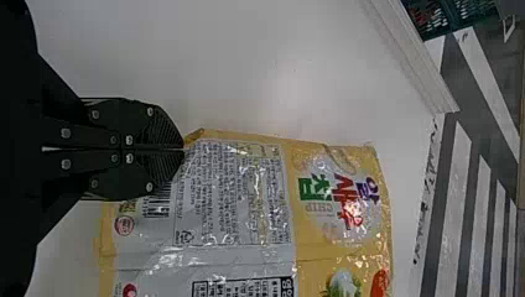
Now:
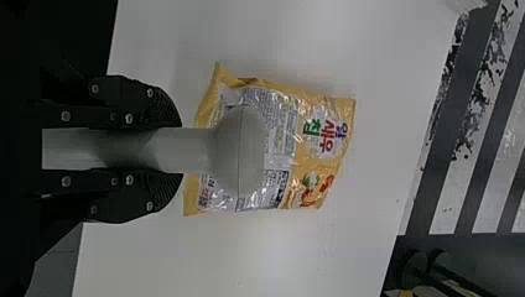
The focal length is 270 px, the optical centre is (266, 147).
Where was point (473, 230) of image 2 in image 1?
out of view
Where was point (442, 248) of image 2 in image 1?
out of view
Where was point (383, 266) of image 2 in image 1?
out of view
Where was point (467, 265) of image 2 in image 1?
out of view
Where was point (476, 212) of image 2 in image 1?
out of view
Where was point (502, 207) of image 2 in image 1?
out of view
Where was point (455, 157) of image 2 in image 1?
hidden
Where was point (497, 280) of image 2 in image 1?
out of view
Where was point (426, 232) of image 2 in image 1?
out of view
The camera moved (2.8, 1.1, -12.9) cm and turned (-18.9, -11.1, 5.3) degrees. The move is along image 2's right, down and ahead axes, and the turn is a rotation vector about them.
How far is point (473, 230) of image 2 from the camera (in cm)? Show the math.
In image 1: out of view, so can't triangulate
Depth ≈ 252.3 cm
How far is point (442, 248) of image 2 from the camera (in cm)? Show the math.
In image 1: out of view, so can't triangulate
Depth ≈ 230.1 cm
